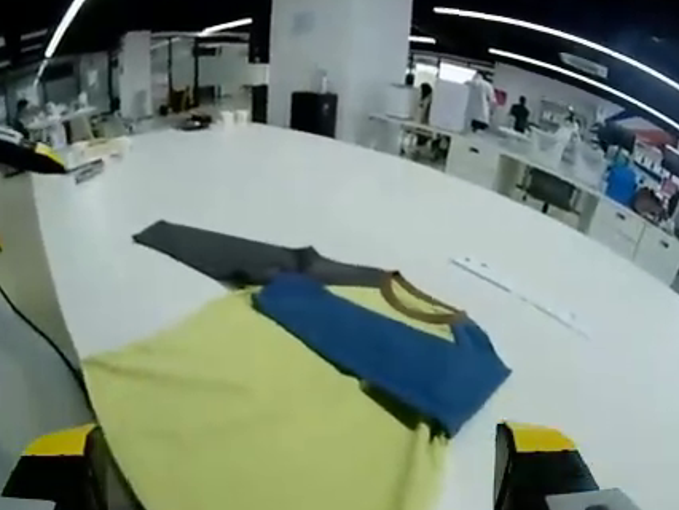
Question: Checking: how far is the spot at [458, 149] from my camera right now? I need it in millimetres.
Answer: I'd estimate 2314 mm.

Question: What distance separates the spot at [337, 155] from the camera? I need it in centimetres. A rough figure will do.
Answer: About 118 cm from the camera.

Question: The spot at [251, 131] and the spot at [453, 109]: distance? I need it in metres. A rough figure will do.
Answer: roughly 1.59 m

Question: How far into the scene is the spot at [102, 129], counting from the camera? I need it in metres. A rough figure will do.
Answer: 4.40 m or so.

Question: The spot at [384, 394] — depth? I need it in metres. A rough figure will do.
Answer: 0.32 m.

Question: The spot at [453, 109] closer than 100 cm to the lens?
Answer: no

